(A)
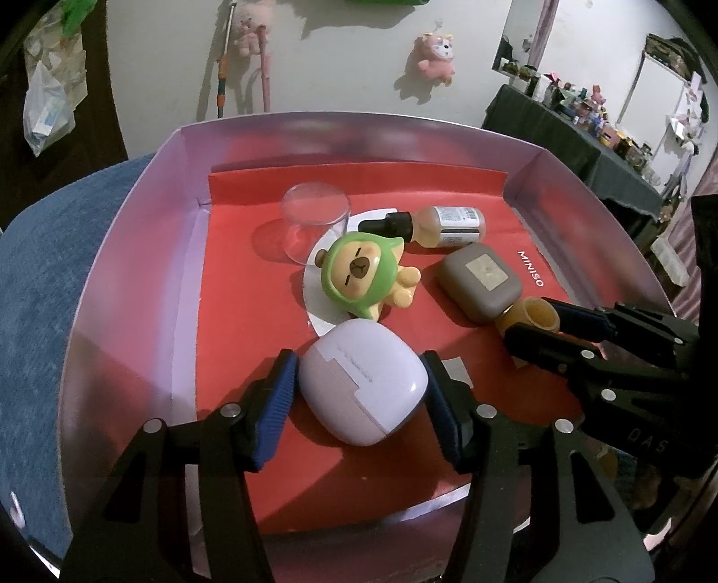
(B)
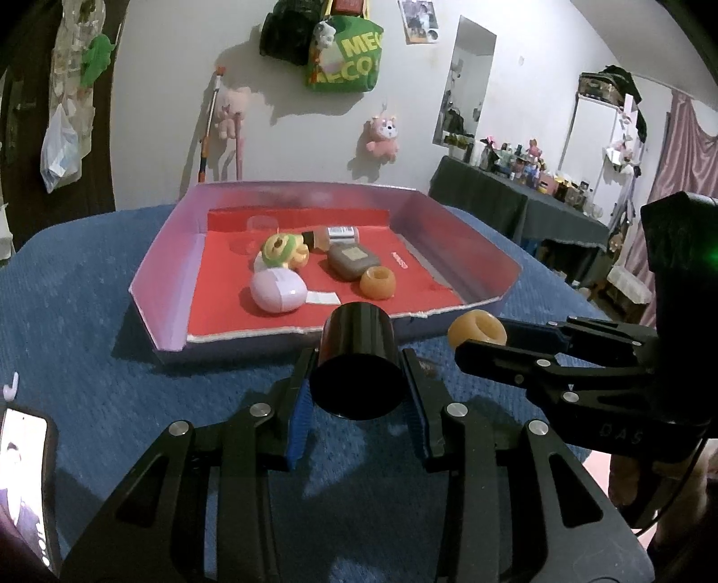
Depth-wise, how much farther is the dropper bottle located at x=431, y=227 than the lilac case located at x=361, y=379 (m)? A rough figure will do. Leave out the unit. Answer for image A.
0.07

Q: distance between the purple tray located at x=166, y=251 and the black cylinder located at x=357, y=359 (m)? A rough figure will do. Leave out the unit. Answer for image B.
0.19

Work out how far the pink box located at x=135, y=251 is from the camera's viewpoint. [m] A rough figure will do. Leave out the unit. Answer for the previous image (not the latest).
0.09

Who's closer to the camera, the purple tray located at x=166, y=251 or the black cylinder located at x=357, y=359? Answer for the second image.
black cylinder

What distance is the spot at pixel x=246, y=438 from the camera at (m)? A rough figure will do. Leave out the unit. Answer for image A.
0.07

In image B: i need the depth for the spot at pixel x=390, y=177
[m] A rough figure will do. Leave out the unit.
1.47

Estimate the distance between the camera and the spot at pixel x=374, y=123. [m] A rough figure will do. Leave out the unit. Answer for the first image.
0.17

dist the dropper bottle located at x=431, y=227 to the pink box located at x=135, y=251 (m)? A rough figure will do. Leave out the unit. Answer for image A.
0.16

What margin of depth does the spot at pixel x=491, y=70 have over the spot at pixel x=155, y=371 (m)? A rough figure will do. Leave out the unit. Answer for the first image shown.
0.83

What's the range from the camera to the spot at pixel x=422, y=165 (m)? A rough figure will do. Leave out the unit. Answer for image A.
0.20

